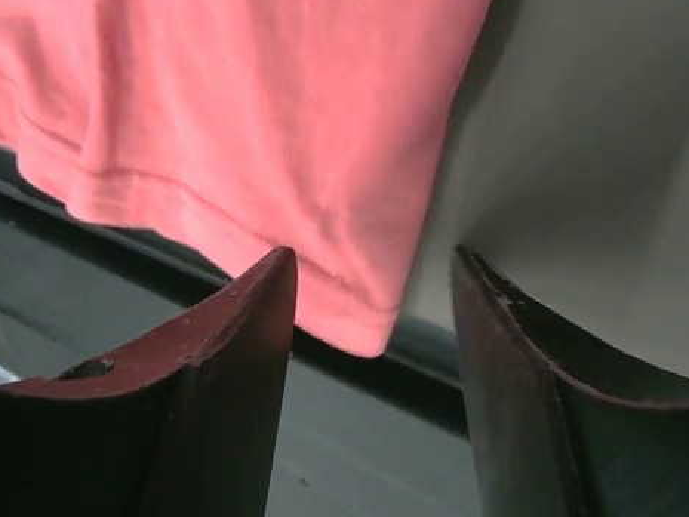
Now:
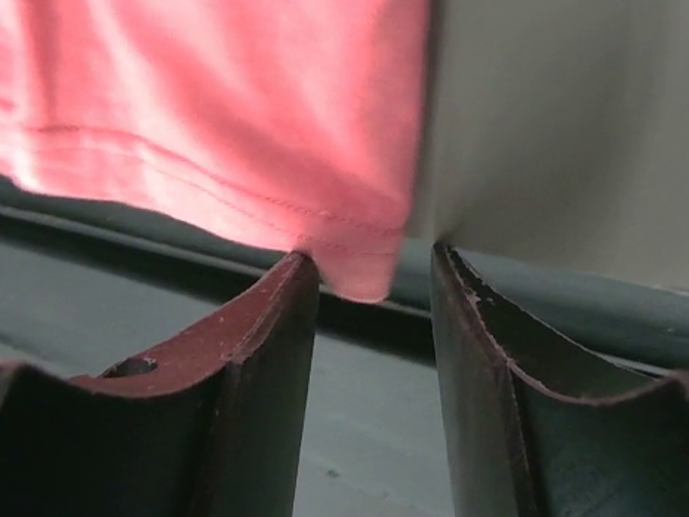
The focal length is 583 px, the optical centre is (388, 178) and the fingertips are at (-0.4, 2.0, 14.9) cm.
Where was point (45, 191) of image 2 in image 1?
[90, 220]
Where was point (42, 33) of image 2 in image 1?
[114, 98]
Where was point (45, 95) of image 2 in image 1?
[108, 147]
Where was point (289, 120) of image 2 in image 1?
[313, 201]
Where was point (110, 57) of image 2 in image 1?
[168, 121]
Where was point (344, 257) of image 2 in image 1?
[347, 319]
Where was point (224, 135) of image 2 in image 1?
[259, 204]
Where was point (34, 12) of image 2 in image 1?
[110, 83]
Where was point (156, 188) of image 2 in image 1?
[190, 226]
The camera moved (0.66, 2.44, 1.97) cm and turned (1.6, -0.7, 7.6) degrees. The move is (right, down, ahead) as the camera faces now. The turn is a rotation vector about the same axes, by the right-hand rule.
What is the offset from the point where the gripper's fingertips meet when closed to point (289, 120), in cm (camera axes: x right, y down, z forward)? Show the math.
Match in image 1: (313, 201)
Lens distortion: small
Without the rotation = (313, 201) rotated by (-1.6, 0.7, -7.6) degrees = (325, 226)
Shift in y = 226 - 120 = 106 px
Pixels from centre = 226 - 178 = 48 px
Depth = (focal length * move down - pixels from centre * move ahead) / shift = (583 * 2.44 - 48 * 1.97) / 106 = (1422.52 - 94.56) / 106 = 1327.96 / 106 = 12.5 cm
Right of the camera = (x - centre x) * depth / focal length = (289 - 388) * 12.5 / 583 = -2.1 cm
Down from the camera = (y - centre y) * depth / focal length = (120 - 178) * 12.5 / 583 = -1.2 cm
Offset = (right, down, depth) - fingertips = (-2.1, -1.2, 12.5) - (-0.4, 2.0, 14.9) = (-1.7, -3.2, -2.4) cm
Between the fingers? no
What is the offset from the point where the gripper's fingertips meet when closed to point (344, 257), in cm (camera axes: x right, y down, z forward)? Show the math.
Match in image 1: (347, 319)
Lens distortion: small
Without the rotation = (347, 319) rotated by (-1.6, 0.7, -7.6) degrees = (374, 340)
Shift in y = 340 - 257 = 83 px
Pixels from centre = 340 - 178 = 162 px
Depth = (focal length * move down - pixels from centre * move ahead) / shift = (583 * 2.44 - 162 * 1.97) / 83 = (1422.52 - 319.14) / 83 = 1103.38 / 83 = 13.3 cm
Right of the camera = (x - centre x) * depth / focal length = (344 - 388) * 13.3 / 583 = -1.0 cm
Down from the camera = (y - centre y) * depth / focal length = (257 - 178) * 13.3 / 583 = 1.8 cm
Offset = (right, down, depth) - fingertips = (-1.0, 1.8, 13.3) - (-0.4, 2.0, 14.9) = (-0.6, -0.2, -1.6) cm
Between the fingers? maybe
